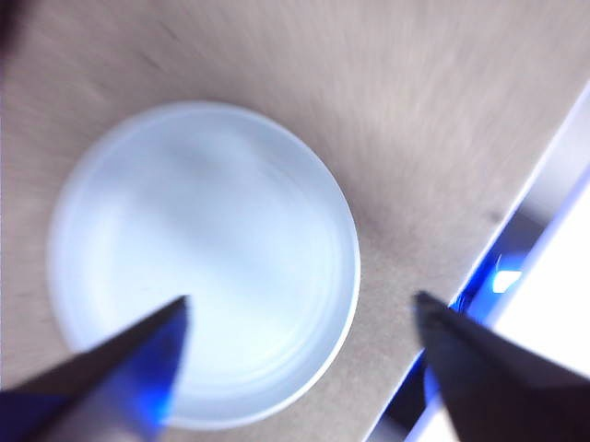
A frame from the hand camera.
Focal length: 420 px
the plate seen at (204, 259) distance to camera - 27.7 centimetres
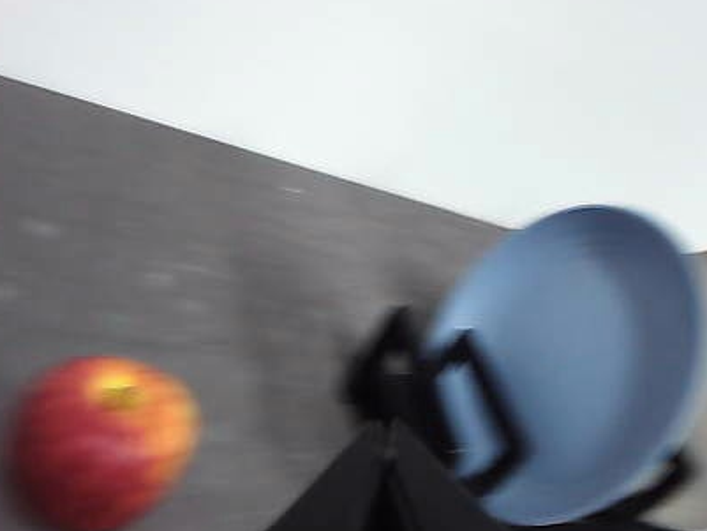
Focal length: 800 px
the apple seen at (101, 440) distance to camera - 35.3 centimetres
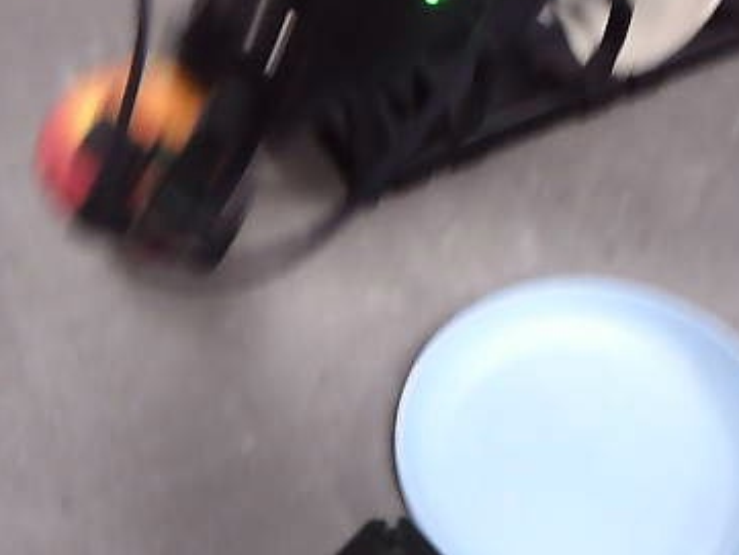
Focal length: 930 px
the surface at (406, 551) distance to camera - 11.4 centimetres
